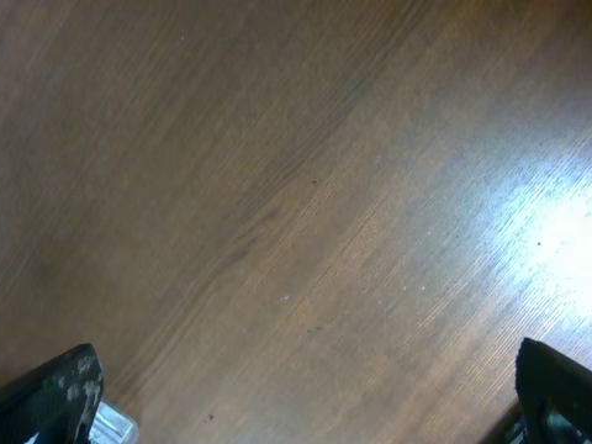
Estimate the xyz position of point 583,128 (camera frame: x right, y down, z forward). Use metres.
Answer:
(0.272, -0.088, 0.375)

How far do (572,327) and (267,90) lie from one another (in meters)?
0.381

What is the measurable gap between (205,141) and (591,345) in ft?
1.422

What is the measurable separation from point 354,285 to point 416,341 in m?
0.085

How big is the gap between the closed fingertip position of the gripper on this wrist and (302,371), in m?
0.341

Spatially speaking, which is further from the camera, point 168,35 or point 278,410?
point 278,410

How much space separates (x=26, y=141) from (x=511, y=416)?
0.569 meters

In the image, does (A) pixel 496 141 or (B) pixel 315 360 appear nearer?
(A) pixel 496 141

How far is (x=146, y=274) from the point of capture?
41.0cm

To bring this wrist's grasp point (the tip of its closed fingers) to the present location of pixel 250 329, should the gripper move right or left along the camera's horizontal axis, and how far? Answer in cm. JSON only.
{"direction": "left", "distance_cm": 4.6}

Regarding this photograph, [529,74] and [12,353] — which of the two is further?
[12,353]

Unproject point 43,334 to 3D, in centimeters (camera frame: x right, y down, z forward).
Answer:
(-26.9, 12.1, 42.2)

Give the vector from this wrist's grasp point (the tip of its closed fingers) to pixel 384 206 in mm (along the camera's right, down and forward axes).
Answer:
(87, -50, 297)

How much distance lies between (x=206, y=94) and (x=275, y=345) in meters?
0.262

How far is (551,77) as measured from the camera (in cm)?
37.2

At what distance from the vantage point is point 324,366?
412 millimetres

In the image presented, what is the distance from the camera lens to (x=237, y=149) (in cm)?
39.3

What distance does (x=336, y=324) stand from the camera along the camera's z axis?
1.334 feet

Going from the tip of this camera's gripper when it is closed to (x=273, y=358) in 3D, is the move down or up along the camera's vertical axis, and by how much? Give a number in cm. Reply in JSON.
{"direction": "down", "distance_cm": 10.6}

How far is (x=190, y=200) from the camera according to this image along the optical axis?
0.400 metres

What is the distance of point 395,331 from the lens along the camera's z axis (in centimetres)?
40.5

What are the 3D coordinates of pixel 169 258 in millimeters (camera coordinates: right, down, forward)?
(-129, 37, 407)

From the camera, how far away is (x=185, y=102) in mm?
390

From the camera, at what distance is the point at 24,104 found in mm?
398

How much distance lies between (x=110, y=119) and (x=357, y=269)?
288 mm
